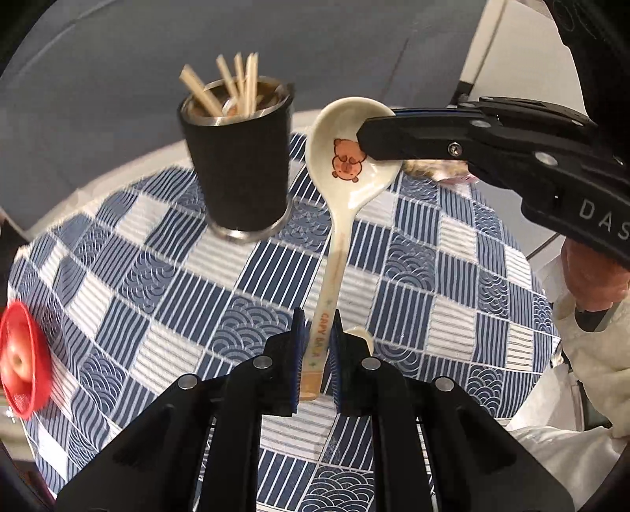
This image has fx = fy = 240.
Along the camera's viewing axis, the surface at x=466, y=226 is 33.6 cm out.
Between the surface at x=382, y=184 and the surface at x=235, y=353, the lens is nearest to the surface at x=382, y=184.
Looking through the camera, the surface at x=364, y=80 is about 39.1 cm away.
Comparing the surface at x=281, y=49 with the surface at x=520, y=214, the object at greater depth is the surface at x=520, y=214.
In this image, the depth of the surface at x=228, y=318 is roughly 23.8 cm.
